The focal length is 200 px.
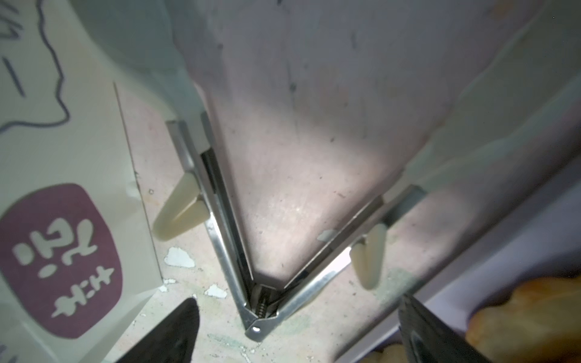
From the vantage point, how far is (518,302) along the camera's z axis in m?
0.10

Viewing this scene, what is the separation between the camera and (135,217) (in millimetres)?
115

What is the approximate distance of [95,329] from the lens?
10.5 cm

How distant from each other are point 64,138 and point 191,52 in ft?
0.19

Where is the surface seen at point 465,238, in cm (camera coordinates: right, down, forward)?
(8.9, 2.3, 10.7)

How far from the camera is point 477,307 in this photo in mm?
125

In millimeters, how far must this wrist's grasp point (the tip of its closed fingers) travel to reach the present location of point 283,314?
31

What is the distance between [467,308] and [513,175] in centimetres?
8.3

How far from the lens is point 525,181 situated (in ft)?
0.30

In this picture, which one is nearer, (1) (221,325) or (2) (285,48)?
(2) (285,48)

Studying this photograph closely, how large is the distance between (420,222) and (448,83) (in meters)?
0.06

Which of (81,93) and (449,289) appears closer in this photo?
(81,93)

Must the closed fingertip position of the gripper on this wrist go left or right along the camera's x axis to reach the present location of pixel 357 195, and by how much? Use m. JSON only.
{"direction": "right", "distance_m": 0.032}

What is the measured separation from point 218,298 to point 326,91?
149 mm

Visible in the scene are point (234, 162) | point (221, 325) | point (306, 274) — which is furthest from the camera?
point (221, 325)

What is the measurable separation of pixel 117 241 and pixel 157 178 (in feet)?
0.12

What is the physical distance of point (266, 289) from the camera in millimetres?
136

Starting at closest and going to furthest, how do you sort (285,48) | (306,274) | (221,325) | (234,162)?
(285,48) → (234,162) → (306,274) → (221,325)

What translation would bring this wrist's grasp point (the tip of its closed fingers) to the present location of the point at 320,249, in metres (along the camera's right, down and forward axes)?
(0.015, -0.018, 0.026)

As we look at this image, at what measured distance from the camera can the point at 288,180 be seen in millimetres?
103

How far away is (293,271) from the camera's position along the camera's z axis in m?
0.13

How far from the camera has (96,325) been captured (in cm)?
10.5

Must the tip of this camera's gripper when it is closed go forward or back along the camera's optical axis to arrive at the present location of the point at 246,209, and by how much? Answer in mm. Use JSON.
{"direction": "forward", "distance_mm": 19}

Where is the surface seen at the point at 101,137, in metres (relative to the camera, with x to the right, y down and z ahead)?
(-0.085, -0.022, 0.090)

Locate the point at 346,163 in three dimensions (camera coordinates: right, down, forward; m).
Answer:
(0.024, -0.011, 0.096)

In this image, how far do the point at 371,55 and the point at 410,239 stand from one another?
8.7cm

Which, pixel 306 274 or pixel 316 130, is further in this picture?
pixel 306 274
